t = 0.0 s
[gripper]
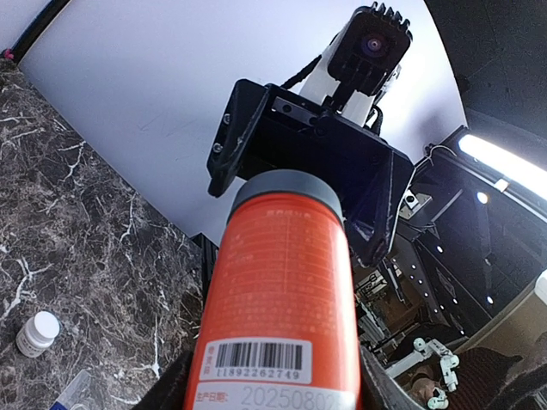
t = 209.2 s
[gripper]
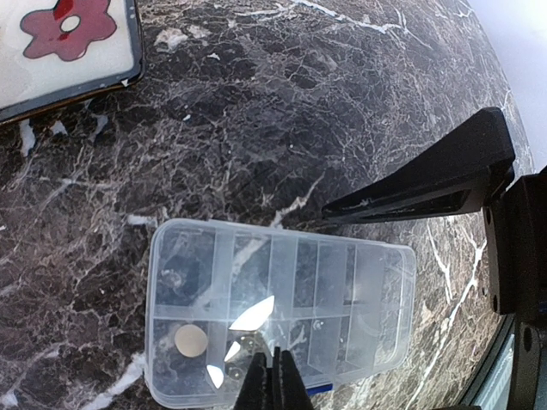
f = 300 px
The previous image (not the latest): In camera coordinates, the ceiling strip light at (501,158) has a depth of five hundred ninety millimetres.
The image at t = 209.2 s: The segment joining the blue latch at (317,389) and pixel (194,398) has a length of fifty-one millimetres.
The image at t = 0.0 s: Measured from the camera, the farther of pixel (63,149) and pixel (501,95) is pixel (501,95).
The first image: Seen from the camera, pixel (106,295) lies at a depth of three hundred seventy-five millimetres.
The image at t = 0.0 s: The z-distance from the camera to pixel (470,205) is three thousand six hundred eighty-four millimetres.
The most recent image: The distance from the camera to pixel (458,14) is three hundred thirty-two millimetres.
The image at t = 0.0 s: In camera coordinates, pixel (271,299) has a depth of seventy-four millimetres.
